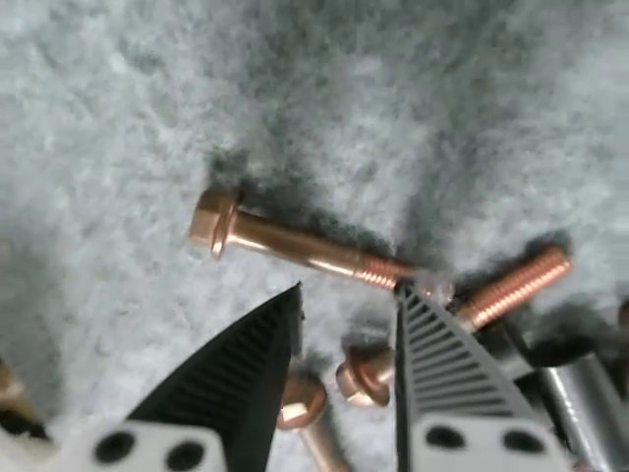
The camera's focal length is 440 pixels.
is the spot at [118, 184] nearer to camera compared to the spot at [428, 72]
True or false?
False

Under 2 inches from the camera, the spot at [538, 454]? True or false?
False

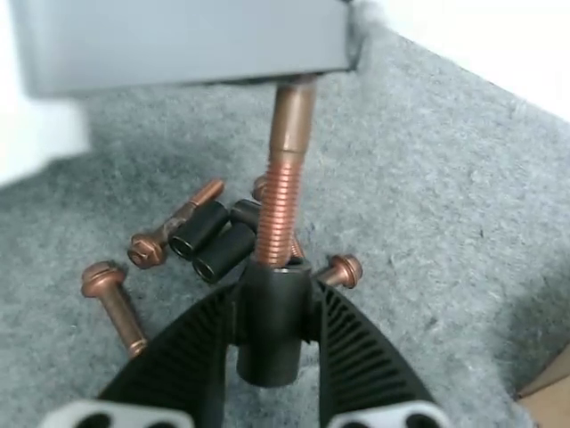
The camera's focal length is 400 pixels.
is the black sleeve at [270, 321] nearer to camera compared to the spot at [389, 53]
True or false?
True

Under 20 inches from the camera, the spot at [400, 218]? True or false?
True

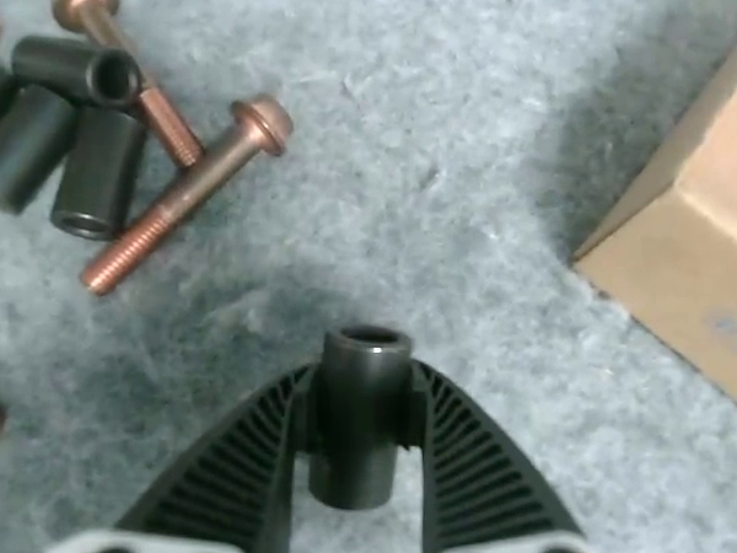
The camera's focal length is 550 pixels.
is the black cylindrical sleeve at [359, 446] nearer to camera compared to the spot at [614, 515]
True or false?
True

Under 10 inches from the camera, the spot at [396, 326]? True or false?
True

